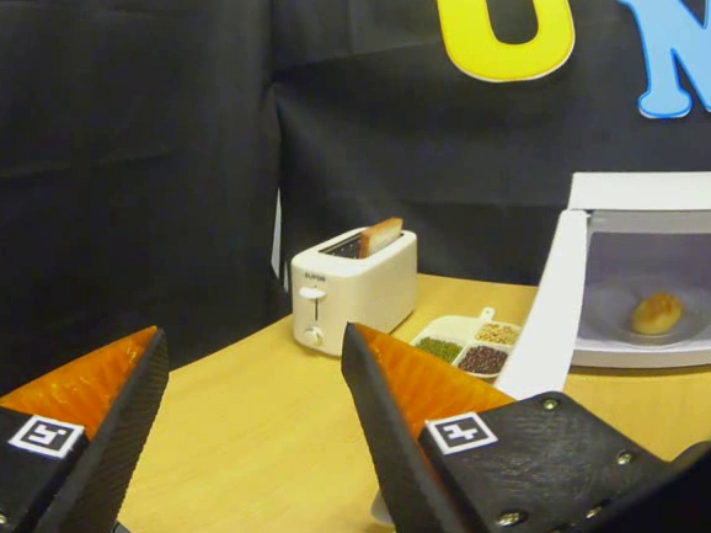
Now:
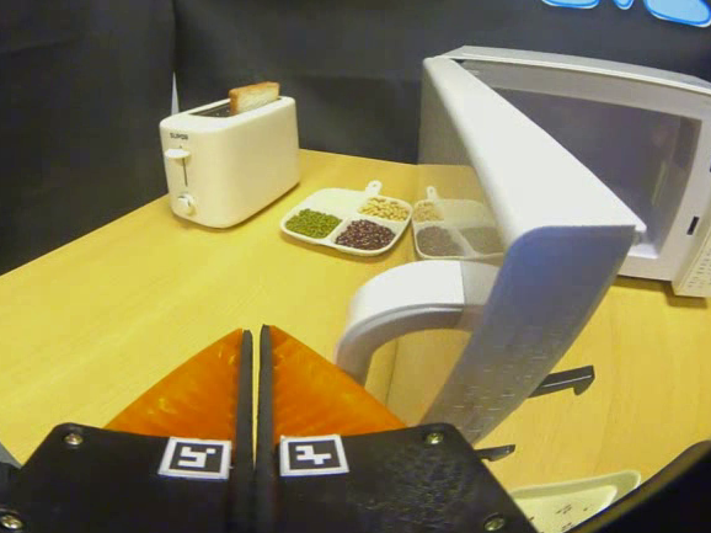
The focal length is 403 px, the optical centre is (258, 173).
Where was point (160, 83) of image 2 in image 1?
[265, 201]
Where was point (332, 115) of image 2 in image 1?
[441, 240]
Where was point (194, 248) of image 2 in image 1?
[323, 374]
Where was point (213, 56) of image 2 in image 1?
[320, 177]
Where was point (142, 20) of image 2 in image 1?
[249, 134]
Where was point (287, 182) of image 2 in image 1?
[405, 311]
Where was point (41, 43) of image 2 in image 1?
[150, 154]
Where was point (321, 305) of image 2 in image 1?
hidden
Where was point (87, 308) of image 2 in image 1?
[217, 442]
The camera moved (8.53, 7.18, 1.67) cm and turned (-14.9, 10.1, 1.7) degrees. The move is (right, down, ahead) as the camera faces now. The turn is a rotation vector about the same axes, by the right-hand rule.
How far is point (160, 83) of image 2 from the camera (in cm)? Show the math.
Match in image 1: (265, 201)
Lens distortion: too large to triangulate
Estimated depth ≈ 97.4 cm
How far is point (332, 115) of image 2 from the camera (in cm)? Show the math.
Match in image 1: (441, 240)
Lens distortion: too large to triangulate
Estimated depth ≈ 83.0 cm
